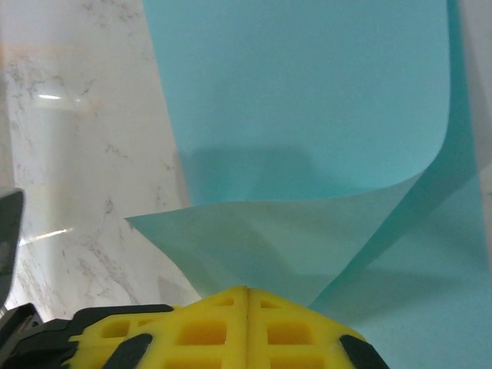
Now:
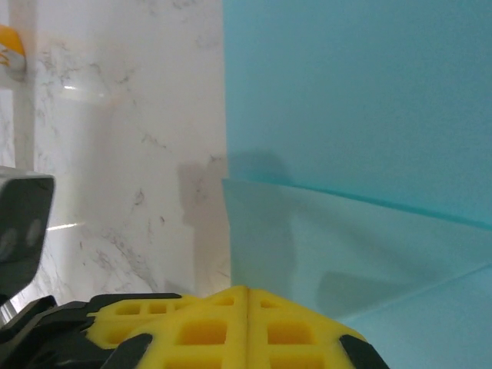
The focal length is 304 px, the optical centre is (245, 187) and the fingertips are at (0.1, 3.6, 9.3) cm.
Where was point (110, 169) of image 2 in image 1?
[81, 179]
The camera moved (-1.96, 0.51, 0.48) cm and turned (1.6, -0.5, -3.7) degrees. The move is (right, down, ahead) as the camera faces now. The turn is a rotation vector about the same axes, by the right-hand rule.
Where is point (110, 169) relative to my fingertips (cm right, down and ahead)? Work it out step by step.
Same point in image 1: (81, 179)
Lens distortion: small
With the camera's turn undone = (81, 179) rotated by (-1.6, 0.5, 3.7) degrees = (85, 177)
Disparity in x = 85 - 110 = -25 px
Pixels from centre = 85 - 245 = -160 px
Depth = (focal length * move right - pixels from centre * move ahead) / disparity = (304 * (-1.96) - (-160) * 0.48) / (-25) = (-595.84 - (-76.8)) / (-25) = -519.04 / (-25) = 20.8 cm
Right of the camera = (x - centre x) * depth / focal length = (110 - 245) * 20.8 / 304 = -9.2 cm
Down from the camera = (y - centre y) * depth / focal length = (169 - 187) * 20.8 / 304 = -1.2 cm
From the fingertips = (right, down, depth) - fingertips = (-9.2, -1.2, 20.8) - (0.1, 3.6, 9.3) = (-9.3, -4.8, 11.5) cm
Would the fingertips close on that exact spot? no
